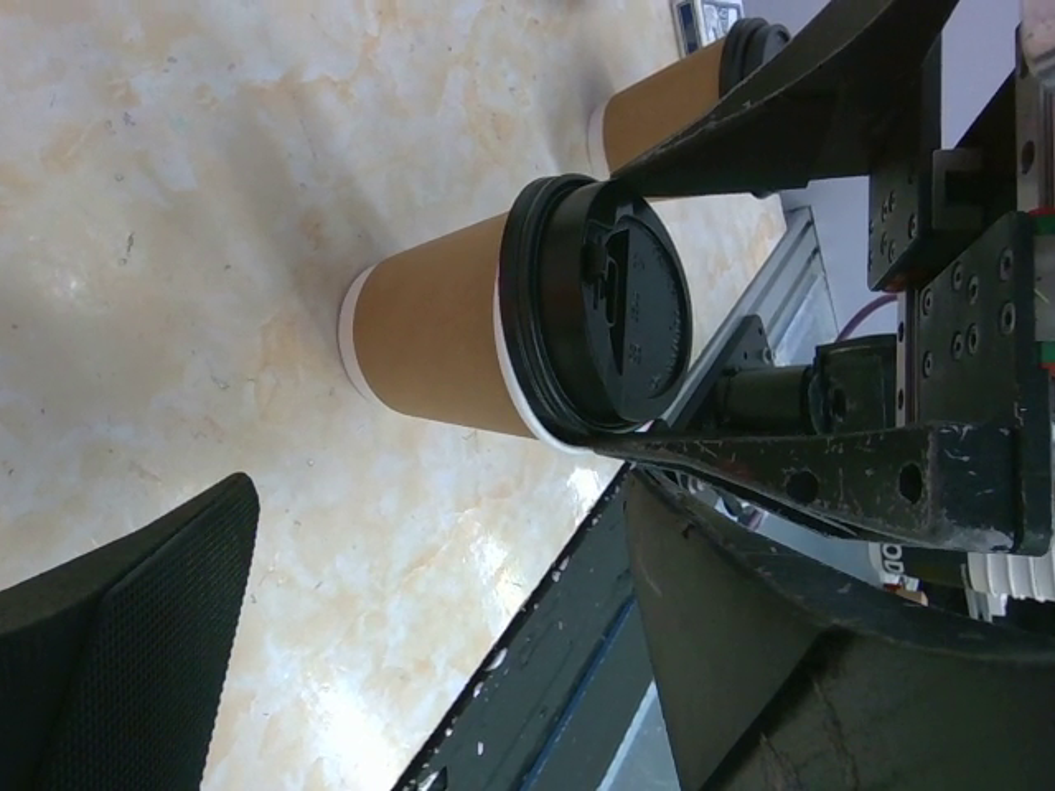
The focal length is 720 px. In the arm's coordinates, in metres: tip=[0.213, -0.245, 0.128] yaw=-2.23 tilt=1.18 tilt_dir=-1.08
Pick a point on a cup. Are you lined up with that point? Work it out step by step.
Cup: pixel (513, 333)
Spot straight below the gripper: (184, 489)
Gap right in the picture: about 0.050 m
Gap up in the picture: about 0.045 m
Picture right, in the arm's axes = (cos(yaw), sin(yaw)) = (cos(-2.23), sin(-2.23)) = (-0.612, -0.790)
Picture up, in the arm's axes = (-sin(yaw), cos(yaw)) = (0.790, -0.612)
Move = gap right * picture right + gap up * picture up = 0.050 * (-0.612, -0.790) + 0.045 * (0.790, -0.612) = (0.005, -0.067) m
Goal = tip + move = (0.213, -0.245) + (0.005, -0.067) = (0.218, -0.312) m
Length of the move = sqrt(0.005^2 + (-0.067)^2) = 0.067 m
Lined up (within 0.02 m)? 0.067 >= 0.02, so no
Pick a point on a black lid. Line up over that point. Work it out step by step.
Black lid: pixel (595, 297)
Spot straight below the gripper: (184, 489)
Gap right in the picture: about 0.066 m
Gap up in the picture: about 0.055 m
Picture right, in the arm's axes = (cos(yaw), sin(yaw)) = (cos(-2.23), sin(-2.23)) = (-0.612, -0.790)
Picture up, in the arm's axes = (-sin(yaw), cos(yaw)) = (0.790, -0.612)
Move = gap right * picture right + gap up * picture up = 0.066 * (-0.612, -0.790) + 0.055 * (0.790, -0.612) = (0.003, -0.086) m
Goal = tip + move = (0.213, -0.245) + (0.003, -0.086) = (0.216, -0.331) m
Length of the move = sqrt(0.003^2 + (-0.086)^2) = 0.086 m
Lined up already (within 0.02 m)? 0.086 >= 0.02, so no
